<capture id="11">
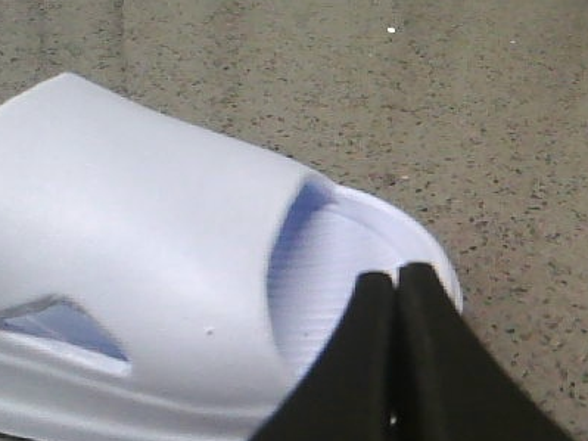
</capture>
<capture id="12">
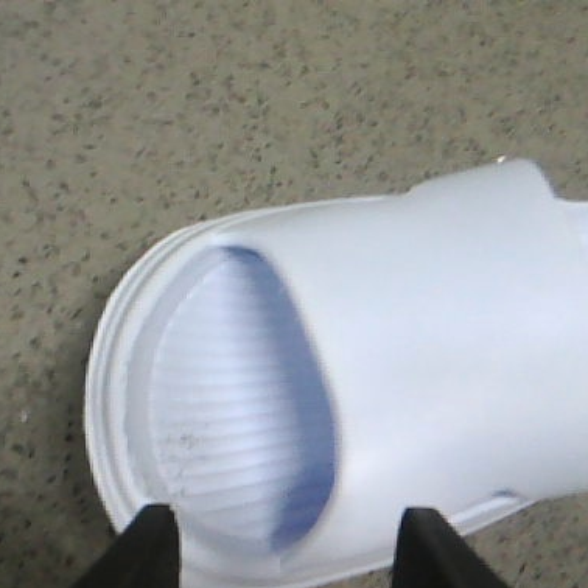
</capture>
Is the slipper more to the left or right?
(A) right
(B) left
A

